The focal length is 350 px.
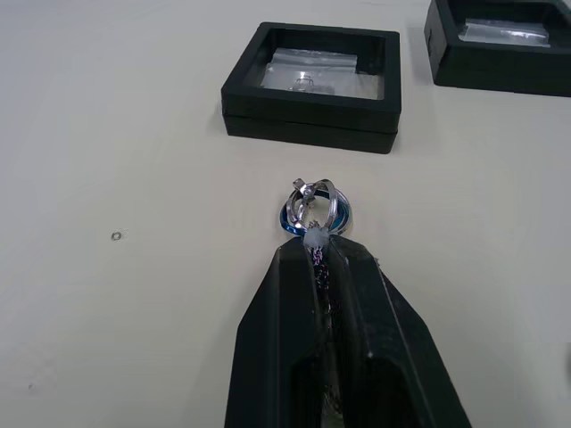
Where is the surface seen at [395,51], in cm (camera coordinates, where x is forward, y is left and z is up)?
(15.3, -4.9, 7.1)

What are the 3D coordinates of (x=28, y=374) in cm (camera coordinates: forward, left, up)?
(8.7, 6.4, -4.1)

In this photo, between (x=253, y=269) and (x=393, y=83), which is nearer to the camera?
(x=253, y=269)

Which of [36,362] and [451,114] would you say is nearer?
[36,362]

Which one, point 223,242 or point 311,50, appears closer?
point 223,242

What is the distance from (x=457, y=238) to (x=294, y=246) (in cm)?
5.5

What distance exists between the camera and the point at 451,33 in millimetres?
163

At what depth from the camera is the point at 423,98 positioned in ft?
0.536

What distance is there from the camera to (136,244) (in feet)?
0.367

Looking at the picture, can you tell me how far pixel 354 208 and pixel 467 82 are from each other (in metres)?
0.097

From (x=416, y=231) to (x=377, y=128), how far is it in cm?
4.2

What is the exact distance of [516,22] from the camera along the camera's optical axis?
0.190 m

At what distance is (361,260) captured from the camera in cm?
7.8

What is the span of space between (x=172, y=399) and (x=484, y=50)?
17.8 cm

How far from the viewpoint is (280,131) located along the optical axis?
0.140 meters

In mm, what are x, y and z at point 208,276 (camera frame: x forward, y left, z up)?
(103, 22, -19)

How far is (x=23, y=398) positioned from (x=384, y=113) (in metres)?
0.133

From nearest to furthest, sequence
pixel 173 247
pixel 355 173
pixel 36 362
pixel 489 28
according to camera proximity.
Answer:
pixel 36 362 → pixel 173 247 → pixel 355 173 → pixel 489 28

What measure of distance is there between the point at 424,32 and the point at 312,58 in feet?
0.281

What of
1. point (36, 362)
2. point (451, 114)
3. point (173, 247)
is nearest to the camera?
point (36, 362)

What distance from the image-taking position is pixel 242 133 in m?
0.144

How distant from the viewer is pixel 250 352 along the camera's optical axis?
6.2 cm

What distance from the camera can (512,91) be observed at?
6.44 inches
